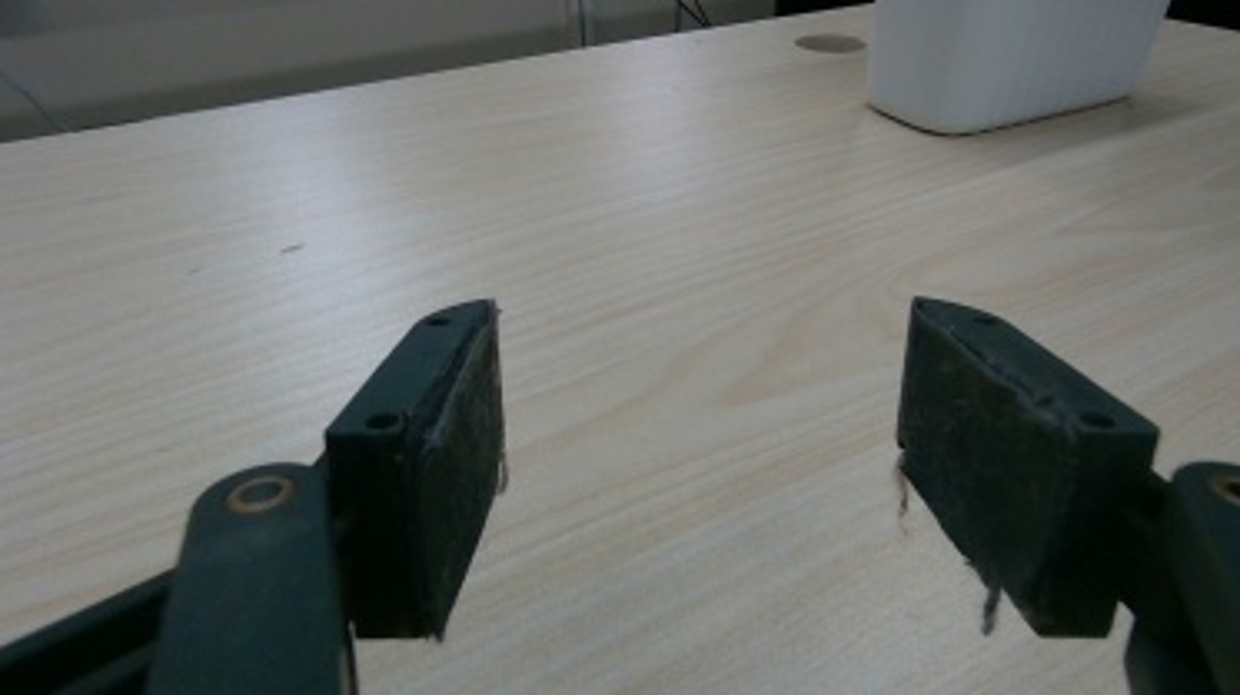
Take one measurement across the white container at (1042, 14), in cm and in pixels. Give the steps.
True size ≈ 14.1 cm
Edge pixels: (875, 14), (1161, 14)
Size in pixels = 1161 - 875 = 286 px
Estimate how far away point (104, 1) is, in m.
1.23
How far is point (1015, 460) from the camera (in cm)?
7.6
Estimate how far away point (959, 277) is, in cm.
24.2
